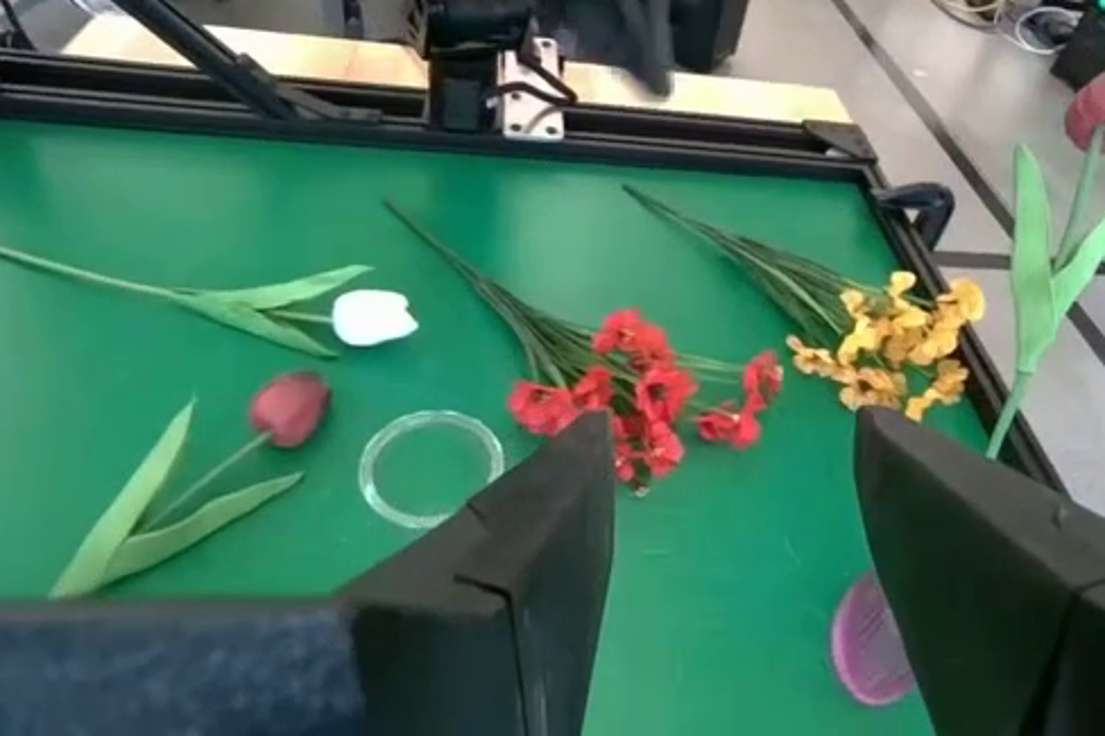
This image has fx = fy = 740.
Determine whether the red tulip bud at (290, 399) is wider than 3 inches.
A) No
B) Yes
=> A) No
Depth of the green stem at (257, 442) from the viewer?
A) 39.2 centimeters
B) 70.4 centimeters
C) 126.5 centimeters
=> A) 39.2 centimeters
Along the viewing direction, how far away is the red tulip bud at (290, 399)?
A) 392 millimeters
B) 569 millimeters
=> A) 392 millimeters
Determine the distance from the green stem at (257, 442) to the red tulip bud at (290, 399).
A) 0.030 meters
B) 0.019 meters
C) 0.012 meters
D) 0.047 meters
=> A) 0.030 meters
